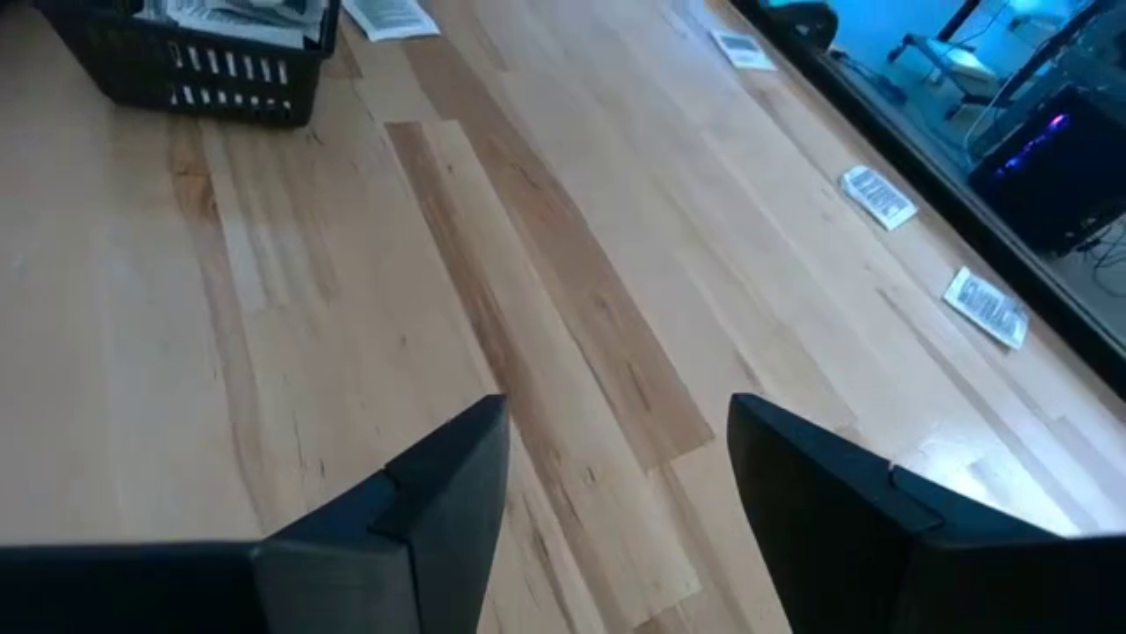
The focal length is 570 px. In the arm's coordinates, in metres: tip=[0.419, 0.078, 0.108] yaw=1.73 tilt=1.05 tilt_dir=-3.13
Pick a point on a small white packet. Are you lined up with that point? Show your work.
Small white packet: pixel (991, 309)
Where the gripper would land if lowered vertically: (522, 576)
Offset right in the image ≈ 0.323 m
Offset up in the image ≈ 0.197 m
Image right, in the arm's axes = (cos(yaw), sin(yaw)) = (cos(1.73), sin(1.73)) = (-0.159, 0.987)
Image up, in the arm's axes = (-sin(yaw), cos(yaw)) = (-0.987, -0.159)
Move = offset right × image right + offset up × image up = 0.323 × (-0.159, 0.987) + 0.197 × (-0.987, -0.159) = (-0.246, 0.287) m
New position = tip + move = (0.419, 0.078) + (-0.246, 0.287) = (0.173, 0.365) m
Length of the move = √((-0.246)² + 0.287²) = 0.378 m
Lined up (within 0.02 m)? 0.378 ≥ 0.02, so no
